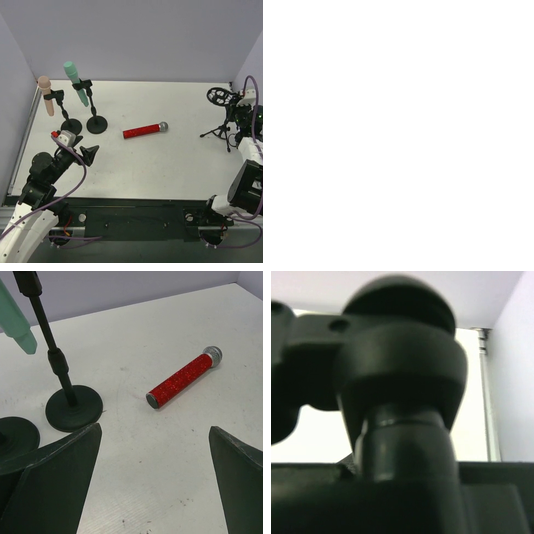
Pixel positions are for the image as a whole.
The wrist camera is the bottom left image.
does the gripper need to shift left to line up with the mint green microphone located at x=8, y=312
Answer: yes
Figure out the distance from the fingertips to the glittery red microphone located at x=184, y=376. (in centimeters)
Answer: Roughly 33.9 centimeters.
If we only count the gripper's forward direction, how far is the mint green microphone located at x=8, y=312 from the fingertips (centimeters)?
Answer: It's 16.1 centimeters.
